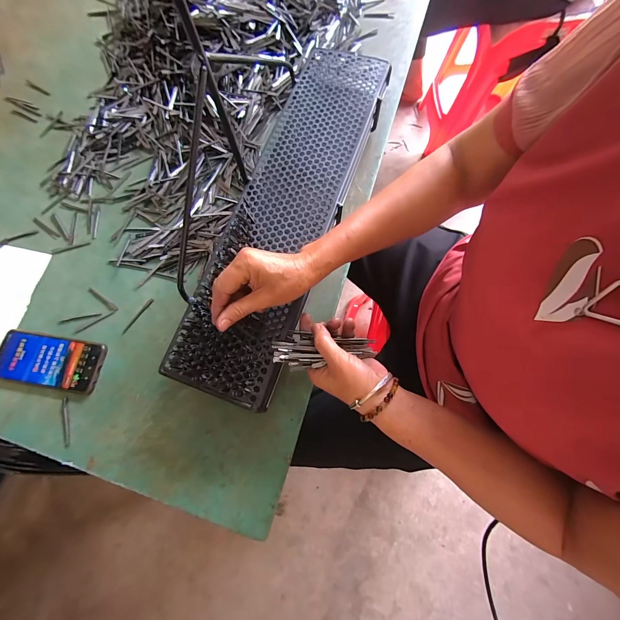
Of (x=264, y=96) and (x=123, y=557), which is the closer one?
(x=264, y=96)

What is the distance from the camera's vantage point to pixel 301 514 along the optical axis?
89.8 centimetres

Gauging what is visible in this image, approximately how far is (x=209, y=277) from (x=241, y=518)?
318 mm

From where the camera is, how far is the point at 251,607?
2.732 feet

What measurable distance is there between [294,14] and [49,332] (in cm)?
75.7

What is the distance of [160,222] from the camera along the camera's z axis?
0.489 m

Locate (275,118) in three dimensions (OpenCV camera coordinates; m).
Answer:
(-0.067, -0.378, 0.544)

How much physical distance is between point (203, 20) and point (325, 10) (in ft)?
0.860

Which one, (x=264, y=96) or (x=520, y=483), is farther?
(x=264, y=96)

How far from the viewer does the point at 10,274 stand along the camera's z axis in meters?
0.474

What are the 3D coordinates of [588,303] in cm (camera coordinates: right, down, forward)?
(19.7, -0.4, 19.5)

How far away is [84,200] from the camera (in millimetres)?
510

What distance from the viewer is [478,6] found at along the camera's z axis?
77.7 centimetres

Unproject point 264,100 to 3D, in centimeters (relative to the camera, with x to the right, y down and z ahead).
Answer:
(-8.9, -41.4, 54.6)

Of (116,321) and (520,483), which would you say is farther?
(116,321)

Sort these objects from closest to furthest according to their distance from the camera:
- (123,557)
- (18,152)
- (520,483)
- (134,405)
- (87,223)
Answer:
(520,483) < (134,405) < (87,223) < (18,152) < (123,557)

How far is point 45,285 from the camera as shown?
47.0cm

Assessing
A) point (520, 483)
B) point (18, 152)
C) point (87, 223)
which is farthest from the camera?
point (18, 152)

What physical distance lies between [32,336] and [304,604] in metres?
1.024

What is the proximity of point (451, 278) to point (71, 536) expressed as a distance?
1327 mm

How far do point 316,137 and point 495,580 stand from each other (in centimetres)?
127.2

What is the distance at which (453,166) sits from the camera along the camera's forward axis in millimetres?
303

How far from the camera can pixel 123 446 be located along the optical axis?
1.285 ft
